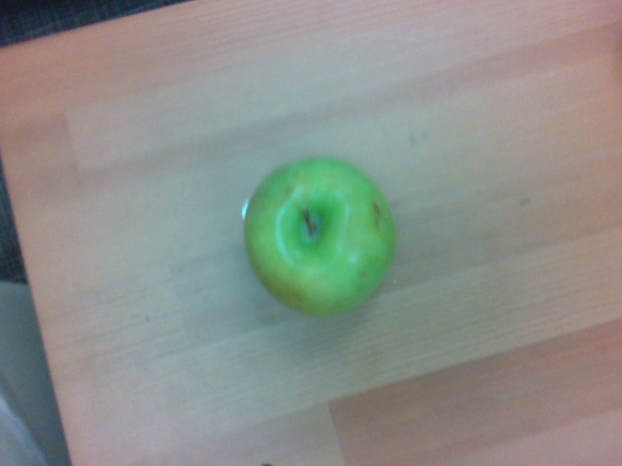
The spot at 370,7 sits 324 mm from the camera.
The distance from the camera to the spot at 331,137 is 318 mm.
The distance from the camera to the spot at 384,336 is 311 mm.
